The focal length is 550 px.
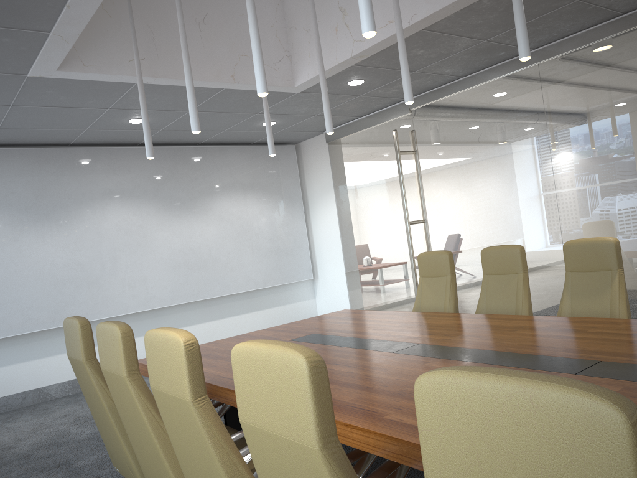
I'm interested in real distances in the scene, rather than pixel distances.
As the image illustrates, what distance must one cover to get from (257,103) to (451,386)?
640 cm

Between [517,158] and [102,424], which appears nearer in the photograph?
[102,424]

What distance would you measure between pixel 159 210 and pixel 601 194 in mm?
6048

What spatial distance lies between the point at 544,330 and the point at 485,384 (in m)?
2.88

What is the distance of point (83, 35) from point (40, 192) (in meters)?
3.16

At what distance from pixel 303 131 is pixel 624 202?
16.6 ft

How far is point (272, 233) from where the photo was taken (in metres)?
9.67

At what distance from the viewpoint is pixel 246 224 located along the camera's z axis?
937 centimetres

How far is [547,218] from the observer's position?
647 centimetres

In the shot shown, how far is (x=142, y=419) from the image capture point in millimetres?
2737

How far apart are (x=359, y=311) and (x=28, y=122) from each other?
4454 millimetres

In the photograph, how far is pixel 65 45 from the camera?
4406 mm

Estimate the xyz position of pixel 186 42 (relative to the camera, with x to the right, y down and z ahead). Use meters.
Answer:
(-1.02, -1.51, 4.25)

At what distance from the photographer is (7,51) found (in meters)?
4.40

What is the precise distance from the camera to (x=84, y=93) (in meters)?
5.70

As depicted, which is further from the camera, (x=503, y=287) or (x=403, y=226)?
(x=403, y=226)

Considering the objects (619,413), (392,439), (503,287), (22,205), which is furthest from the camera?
(22,205)

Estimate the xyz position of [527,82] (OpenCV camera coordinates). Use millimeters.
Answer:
(2458, -1837, 6478)

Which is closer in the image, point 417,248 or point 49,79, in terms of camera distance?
point 49,79

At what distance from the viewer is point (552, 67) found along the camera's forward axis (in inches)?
245

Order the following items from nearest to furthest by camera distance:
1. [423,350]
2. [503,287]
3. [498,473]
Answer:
[498,473] < [423,350] < [503,287]

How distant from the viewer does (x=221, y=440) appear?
6.95 feet

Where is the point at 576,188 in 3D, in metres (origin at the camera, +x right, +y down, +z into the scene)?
(2.88, -0.57, 6.16)
